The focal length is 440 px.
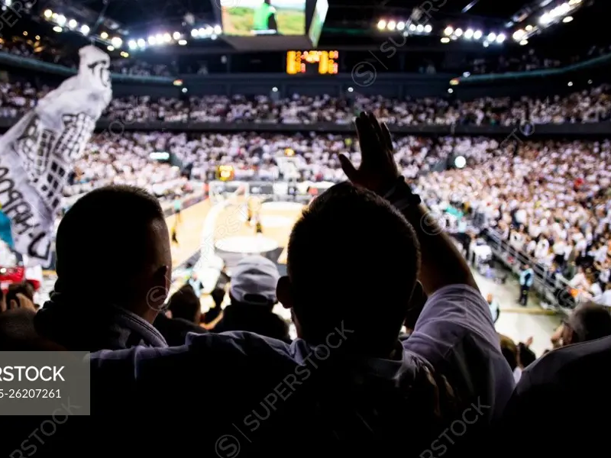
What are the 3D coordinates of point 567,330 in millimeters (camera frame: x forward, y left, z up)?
(4057, -2334, -905)

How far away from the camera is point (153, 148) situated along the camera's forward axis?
33054 millimetres

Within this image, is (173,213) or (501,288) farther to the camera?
(173,213)

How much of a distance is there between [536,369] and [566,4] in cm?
2383

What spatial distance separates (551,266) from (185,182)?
19625 millimetres

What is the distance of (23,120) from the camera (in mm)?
4532

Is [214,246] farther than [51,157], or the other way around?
[214,246]

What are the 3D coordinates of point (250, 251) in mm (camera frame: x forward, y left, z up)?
(12468, 1590, -640)

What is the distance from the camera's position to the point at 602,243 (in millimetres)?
11997

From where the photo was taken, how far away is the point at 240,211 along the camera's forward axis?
20590 mm

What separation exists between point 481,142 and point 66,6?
2722cm

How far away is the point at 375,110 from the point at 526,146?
11197 mm

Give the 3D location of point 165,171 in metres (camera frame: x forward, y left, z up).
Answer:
(27.96, 9.06, 3.73)

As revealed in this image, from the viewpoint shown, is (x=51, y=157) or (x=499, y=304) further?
(x=499, y=304)

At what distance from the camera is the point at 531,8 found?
23.1 m

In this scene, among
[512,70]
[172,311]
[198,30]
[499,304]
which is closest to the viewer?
[172,311]

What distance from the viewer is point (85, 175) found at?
21724 mm

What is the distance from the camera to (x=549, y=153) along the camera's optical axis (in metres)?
25.8

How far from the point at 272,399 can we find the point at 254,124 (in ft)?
114

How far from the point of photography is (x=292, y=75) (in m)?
36.8

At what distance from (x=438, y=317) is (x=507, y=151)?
30.8m

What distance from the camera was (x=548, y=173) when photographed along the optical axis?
22083 mm

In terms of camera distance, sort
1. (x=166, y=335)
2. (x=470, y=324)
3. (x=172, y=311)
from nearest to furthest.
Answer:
1. (x=470, y=324)
2. (x=166, y=335)
3. (x=172, y=311)
